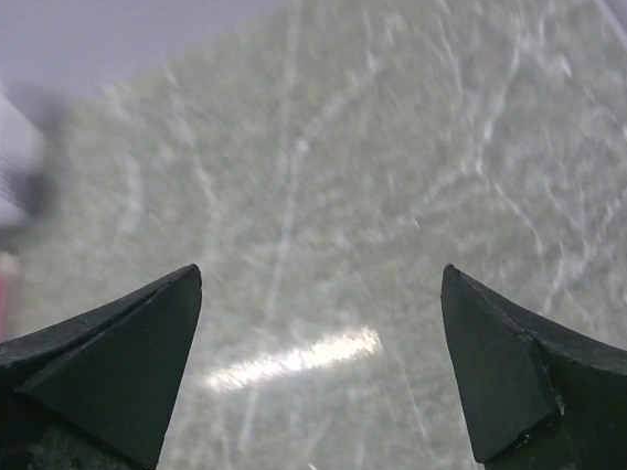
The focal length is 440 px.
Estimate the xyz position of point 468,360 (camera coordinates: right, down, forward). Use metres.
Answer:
(0.042, 0.034, 0.117)

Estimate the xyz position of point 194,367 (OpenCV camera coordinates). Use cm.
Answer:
(-13.7, 15.4, 51.1)

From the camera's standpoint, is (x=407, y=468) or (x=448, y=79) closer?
(x=407, y=468)

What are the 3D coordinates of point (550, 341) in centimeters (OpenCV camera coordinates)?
(4.6, 2.1, 8.3)

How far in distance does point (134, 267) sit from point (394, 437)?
0.40 metres

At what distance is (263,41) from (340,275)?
38.5cm

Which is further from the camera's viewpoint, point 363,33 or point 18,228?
point 18,228

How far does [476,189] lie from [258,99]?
12.85 inches

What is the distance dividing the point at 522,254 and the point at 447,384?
143 mm

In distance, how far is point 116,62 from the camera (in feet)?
2.35

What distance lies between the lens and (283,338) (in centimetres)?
47.8

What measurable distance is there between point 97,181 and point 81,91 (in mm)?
199

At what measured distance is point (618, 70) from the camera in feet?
1.39

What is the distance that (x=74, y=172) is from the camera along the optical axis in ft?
2.34

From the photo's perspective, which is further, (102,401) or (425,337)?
(425,337)

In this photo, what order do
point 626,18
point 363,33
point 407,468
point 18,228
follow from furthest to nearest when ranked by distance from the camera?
point 18,228
point 363,33
point 626,18
point 407,468

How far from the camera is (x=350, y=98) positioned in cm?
54.5

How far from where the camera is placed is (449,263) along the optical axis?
0.43 meters

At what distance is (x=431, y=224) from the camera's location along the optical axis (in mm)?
452

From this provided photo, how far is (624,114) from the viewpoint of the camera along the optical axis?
409 mm

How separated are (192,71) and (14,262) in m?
0.41

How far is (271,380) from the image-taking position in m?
0.47

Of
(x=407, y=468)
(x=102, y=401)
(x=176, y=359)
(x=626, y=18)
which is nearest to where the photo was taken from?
(x=102, y=401)
